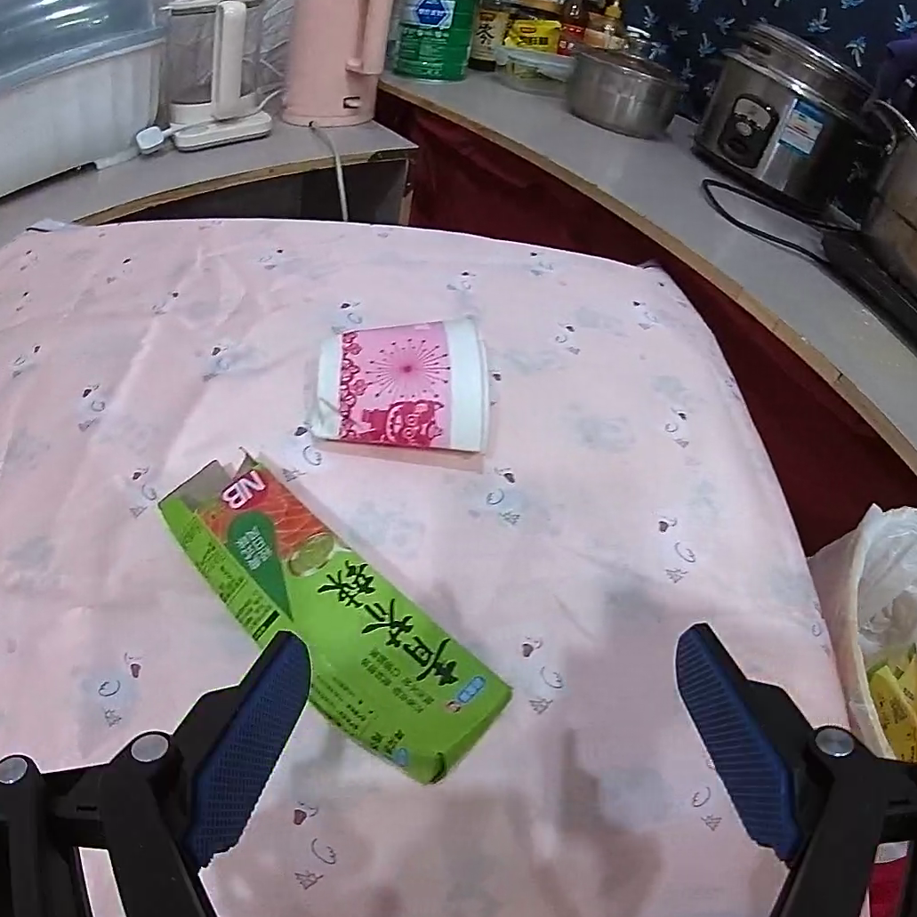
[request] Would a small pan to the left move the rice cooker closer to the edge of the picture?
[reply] Yes.
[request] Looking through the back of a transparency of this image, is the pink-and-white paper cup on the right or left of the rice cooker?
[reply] Right.
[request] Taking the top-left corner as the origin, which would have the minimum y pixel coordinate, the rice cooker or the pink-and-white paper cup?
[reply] The rice cooker.
